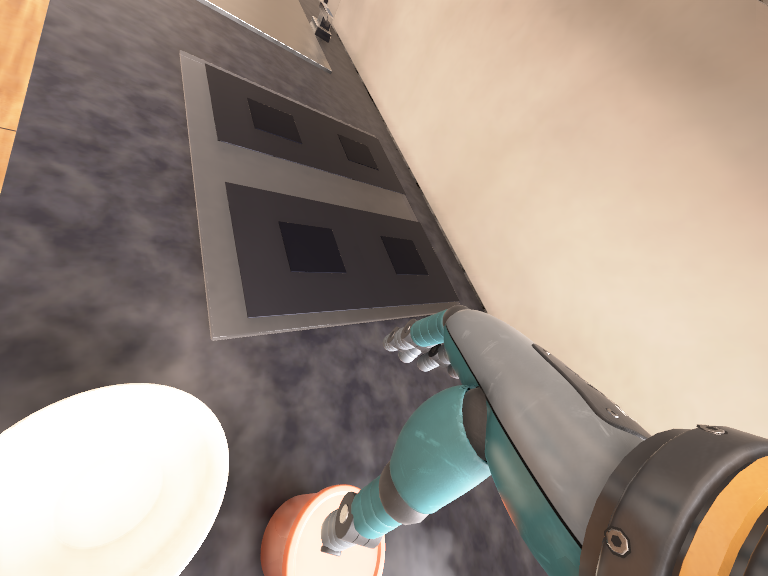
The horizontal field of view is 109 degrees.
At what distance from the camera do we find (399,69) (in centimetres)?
92.9

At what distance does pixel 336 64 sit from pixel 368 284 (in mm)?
1013

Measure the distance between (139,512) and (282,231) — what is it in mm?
356

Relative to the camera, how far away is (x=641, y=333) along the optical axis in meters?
0.482

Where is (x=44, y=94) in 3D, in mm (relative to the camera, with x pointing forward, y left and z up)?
(363, 448, 255)

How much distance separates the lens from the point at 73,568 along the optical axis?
0.192 meters

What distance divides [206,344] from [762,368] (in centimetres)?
74.3

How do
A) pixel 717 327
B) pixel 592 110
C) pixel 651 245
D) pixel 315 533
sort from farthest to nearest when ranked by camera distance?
pixel 592 110 > pixel 651 245 > pixel 717 327 > pixel 315 533

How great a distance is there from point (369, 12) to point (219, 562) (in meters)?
1.522

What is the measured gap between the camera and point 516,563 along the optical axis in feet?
1.306

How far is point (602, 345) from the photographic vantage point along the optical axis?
524 mm

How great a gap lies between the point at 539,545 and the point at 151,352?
0.358m

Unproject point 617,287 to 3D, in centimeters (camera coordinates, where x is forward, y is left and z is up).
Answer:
(50.6, -42.9, 0.1)

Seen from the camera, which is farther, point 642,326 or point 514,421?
point 642,326

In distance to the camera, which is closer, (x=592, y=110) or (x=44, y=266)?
(x=44, y=266)

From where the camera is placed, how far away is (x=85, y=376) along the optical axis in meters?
0.252

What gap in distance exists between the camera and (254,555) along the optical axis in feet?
0.832

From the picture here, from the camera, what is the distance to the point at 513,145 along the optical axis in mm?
645

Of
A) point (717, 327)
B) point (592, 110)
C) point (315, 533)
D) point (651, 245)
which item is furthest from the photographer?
point (592, 110)

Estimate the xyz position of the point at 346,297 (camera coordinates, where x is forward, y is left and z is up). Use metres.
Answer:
(0.455, 0.062, -0.016)

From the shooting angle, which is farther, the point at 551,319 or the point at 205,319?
the point at 551,319

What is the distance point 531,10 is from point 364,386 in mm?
865

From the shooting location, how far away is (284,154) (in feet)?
1.829
